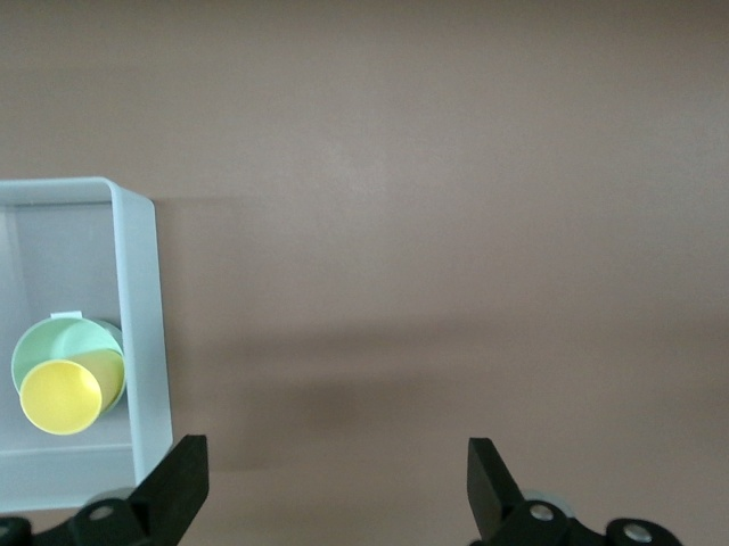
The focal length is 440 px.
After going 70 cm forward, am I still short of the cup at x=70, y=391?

No

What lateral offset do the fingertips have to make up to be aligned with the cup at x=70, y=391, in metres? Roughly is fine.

Left: 0.29 m

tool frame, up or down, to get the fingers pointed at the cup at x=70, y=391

Down

